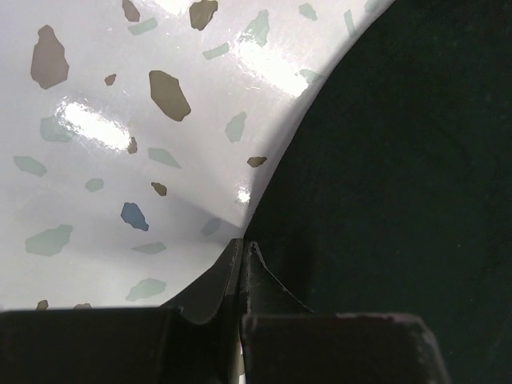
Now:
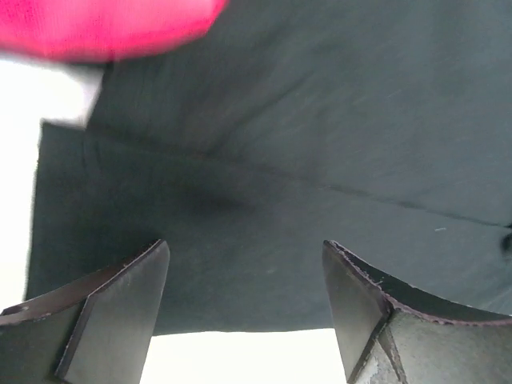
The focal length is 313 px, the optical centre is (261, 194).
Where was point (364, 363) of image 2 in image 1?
on the gripper
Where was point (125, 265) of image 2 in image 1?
on the gripper
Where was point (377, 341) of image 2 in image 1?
on the gripper
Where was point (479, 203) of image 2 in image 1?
out of view
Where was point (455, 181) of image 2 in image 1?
out of view
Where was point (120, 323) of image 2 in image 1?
on the gripper
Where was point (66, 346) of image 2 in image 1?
on the gripper
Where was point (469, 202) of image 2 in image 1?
out of view
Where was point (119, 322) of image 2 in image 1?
on the gripper
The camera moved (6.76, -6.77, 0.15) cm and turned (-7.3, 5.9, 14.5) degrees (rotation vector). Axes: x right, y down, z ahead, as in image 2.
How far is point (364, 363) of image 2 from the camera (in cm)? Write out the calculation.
Same point in image 1: it moves with the camera, so can't triangulate
Depth: about 9.1 cm
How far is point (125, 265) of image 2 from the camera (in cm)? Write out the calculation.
Same point in image 1: it moves with the camera, so can't triangulate
Depth: about 10.7 cm
